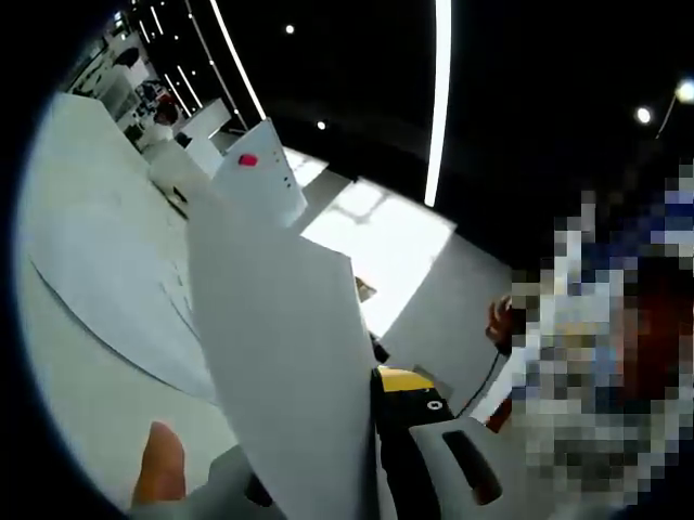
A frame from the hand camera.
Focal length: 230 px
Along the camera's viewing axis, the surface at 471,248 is 9 feet out.
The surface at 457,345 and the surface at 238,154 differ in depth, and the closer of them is the surface at 238,154.
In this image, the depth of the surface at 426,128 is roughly 8 feet.
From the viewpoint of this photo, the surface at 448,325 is 8 feet away.
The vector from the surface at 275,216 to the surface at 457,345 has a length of 7 feet.
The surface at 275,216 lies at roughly 5 feet from the camera.
